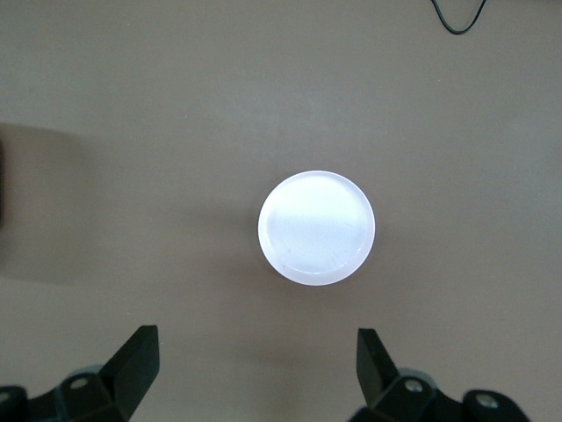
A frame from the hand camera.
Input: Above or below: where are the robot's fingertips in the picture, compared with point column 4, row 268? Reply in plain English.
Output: In the picture, the robot's fingertips are below point column 4, row 268.
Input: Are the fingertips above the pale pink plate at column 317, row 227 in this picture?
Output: No.
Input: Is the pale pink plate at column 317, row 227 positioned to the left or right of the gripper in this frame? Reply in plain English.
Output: With the gripper as reference, the pale pink plate at column 317, row 227 sits to the right.
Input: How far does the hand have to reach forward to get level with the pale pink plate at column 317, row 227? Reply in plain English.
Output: Along the tool axis, the pale pink plate at column 317, row 227 sits beyond the tool tip by 38.2 centimetres.
